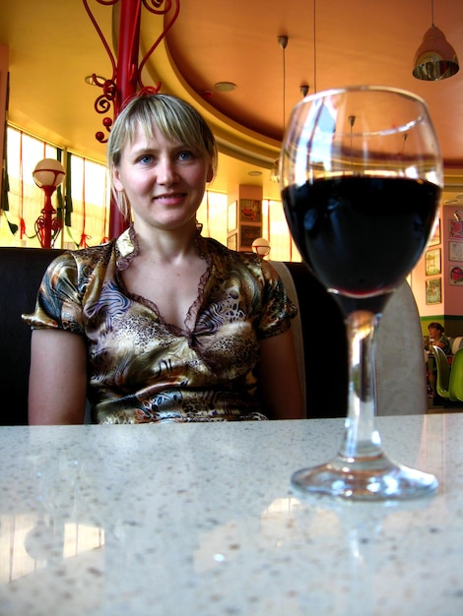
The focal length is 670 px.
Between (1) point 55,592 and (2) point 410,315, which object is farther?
(2) point 410,315

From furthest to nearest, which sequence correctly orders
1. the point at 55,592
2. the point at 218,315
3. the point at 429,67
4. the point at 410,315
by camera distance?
the point at 429,67, the point at 410,315, the point at 218,315, the point at 55,592

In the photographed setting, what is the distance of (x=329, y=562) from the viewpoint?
26 cm

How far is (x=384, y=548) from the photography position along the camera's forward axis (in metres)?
0.27

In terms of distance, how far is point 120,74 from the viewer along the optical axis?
2.40 m

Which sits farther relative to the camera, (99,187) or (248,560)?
(99,187)

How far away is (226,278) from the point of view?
4.56 ft

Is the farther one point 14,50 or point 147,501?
point 14,50

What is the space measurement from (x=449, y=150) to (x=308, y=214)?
10196 millimetres

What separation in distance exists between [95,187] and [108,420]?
8.70 m

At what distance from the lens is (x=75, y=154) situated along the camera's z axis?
30.0 feet

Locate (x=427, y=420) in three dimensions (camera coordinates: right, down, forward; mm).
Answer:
(212, 122, 723)

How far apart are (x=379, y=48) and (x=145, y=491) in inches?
265

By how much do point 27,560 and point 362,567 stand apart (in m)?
0.13

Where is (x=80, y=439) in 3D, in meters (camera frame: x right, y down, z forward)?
(-0.13, 0.11, 0.57)

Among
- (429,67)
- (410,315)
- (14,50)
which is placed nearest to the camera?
(410,315)

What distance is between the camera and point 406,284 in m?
1.67

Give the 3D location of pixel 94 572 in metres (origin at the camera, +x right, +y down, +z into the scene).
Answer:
(-0.05, 0.10, 0.24)

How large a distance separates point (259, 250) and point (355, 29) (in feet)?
11.9

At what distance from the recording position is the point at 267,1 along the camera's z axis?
5.56 metres

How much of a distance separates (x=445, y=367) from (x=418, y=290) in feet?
24.4

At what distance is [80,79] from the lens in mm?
6633

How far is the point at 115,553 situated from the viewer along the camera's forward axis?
0.87 feet
